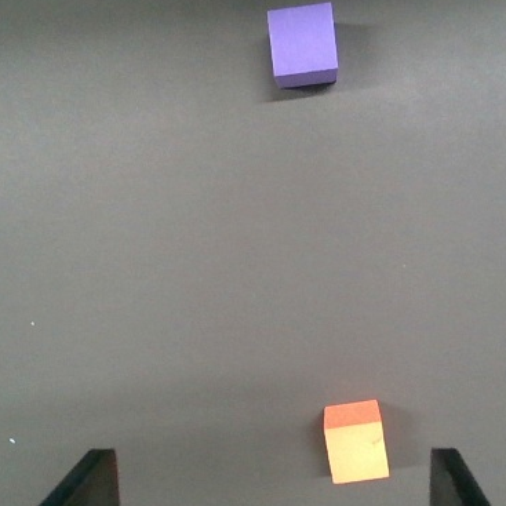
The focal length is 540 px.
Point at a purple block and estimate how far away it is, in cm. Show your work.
Location: (302, 44)
Edges: (299, 7), (308, 86)
Apparent span = √((308 - 299)² + (86 - 7)²) = 80 px
Physical span ≈ 7.3 cm
Depth = focal length · physical span / apparent span = 540 · 7.3 / 80 = 49.3 cm
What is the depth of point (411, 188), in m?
0.574
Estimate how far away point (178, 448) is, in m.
0.641
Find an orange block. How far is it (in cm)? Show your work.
Location: (356, 441)
Edges: (349, 403), (360, 481)
Apparent span = √((360 - 349)² + (481 - 403)²) = 79 px
Physical span ≈ 8.4 cm
Depth = focal length · physical span / apparent span = 540 · 8.4 / 79 = 57.4 cm
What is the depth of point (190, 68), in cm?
56.6
